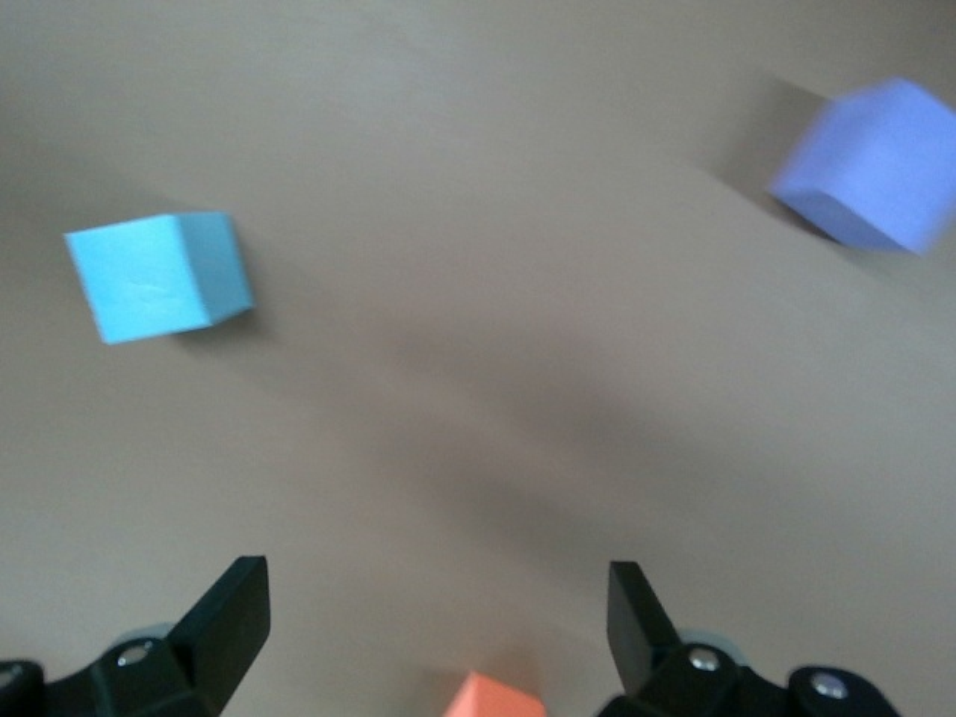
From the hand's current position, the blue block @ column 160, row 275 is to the left.
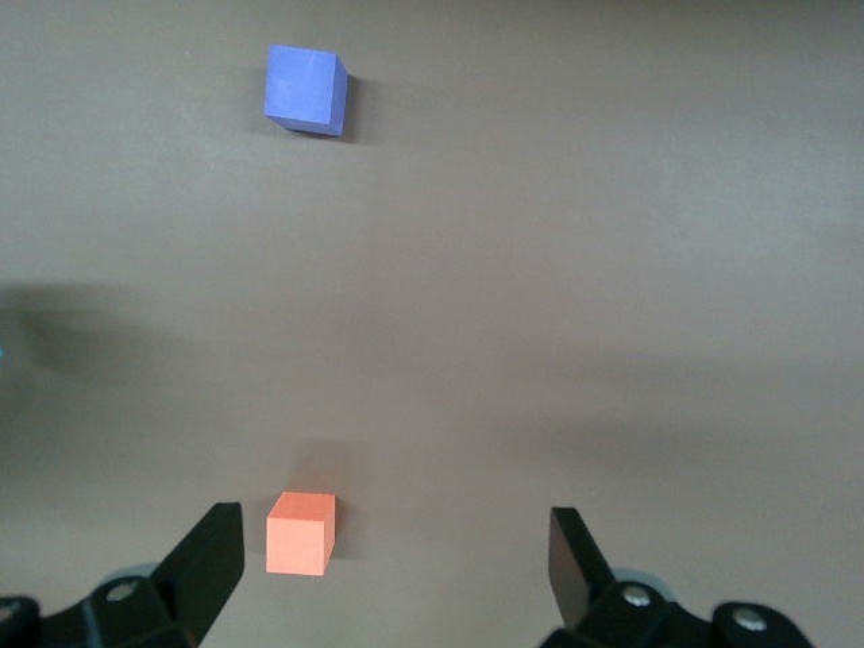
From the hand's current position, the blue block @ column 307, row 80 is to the left.
